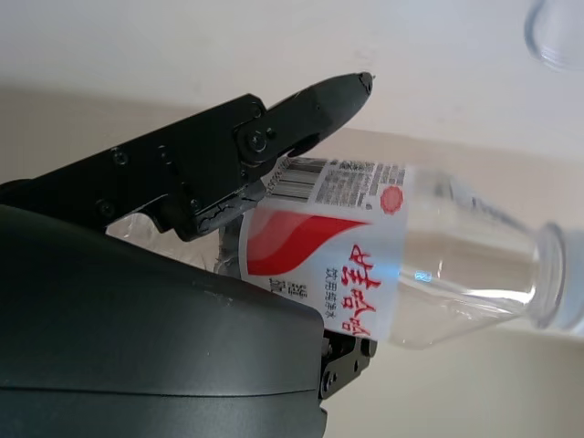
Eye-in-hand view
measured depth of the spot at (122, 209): 0.072 m
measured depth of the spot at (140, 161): 0.074 m
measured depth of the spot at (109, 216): 0.071 m
